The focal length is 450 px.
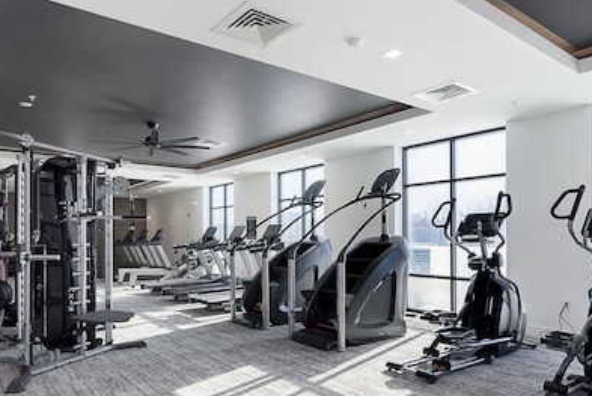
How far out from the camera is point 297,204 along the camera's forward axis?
6333mm

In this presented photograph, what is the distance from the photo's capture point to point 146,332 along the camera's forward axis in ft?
18.9

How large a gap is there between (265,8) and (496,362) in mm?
3991

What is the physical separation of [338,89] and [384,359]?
10.4ft

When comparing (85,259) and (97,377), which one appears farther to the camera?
(85,259)

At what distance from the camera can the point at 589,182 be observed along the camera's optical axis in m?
5.67

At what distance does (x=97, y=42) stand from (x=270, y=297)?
12.9ft

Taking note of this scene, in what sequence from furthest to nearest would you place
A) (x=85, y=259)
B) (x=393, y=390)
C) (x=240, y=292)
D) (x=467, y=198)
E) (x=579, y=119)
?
(x=240, y=292) → (x=467, y=198) → (x=579, y=119) → (x=85, y=259) → (x=393, y=390)

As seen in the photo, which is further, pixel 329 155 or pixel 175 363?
pixel 329 155

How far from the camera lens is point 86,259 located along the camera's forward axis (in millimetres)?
4890

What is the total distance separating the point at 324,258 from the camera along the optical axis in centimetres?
663

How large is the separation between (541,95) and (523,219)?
172 cm

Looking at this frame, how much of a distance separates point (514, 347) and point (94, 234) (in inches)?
190

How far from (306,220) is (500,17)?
7.20 metres

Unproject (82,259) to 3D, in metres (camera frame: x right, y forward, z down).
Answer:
(-2.25, 4.48, 0.65)

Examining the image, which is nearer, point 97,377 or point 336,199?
point 97,377

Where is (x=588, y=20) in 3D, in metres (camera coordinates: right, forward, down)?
(2.37, 4.00, -1.44)

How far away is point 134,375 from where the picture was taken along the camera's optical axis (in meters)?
3.92

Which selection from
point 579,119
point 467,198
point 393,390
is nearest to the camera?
point 393,390

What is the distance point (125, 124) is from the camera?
693 cm

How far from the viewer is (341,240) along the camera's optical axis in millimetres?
8943

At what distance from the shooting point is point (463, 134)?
291 inches

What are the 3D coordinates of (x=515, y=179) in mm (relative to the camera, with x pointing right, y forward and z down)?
(2926, 6338, -222)
